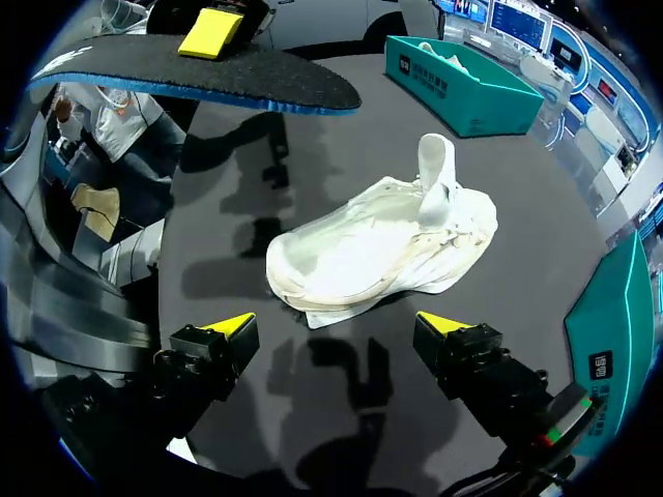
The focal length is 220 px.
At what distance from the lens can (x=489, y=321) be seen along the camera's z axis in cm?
21.7

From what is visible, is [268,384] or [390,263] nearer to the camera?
[390,263]

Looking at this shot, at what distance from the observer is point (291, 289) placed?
157 mm

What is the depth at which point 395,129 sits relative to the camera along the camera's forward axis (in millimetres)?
388

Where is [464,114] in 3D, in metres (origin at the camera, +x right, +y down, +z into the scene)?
(0.255, -0.247, 0.330)

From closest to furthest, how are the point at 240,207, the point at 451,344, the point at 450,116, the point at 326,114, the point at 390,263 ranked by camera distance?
1. the point at 451,344
2. the point at 326,114
3. the point at 390,263
4. the point at 240,207
5. the point at 450,116

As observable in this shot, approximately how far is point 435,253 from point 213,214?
0.326 meters

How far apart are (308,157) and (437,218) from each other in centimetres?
27.5

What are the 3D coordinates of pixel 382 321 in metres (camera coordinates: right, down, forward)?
(0.053, 0.095, 0.235)

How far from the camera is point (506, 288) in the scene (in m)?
0.233

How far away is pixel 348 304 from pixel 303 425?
0.537 ft

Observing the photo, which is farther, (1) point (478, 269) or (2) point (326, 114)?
(1) point (478, 269)

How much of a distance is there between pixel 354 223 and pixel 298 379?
0.183 meters

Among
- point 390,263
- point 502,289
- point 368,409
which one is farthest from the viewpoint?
point 502,289

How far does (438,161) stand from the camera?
13.9 cm

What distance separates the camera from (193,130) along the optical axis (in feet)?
1.548

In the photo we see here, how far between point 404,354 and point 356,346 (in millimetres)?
56

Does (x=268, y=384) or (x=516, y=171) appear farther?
(x=516, y=171)

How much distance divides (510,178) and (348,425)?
0.483m

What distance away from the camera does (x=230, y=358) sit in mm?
75

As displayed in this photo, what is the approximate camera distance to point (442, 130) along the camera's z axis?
385 millimetres

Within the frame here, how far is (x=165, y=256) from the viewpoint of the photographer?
29.3cm

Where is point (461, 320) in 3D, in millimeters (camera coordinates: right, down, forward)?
(154, 100, 224)
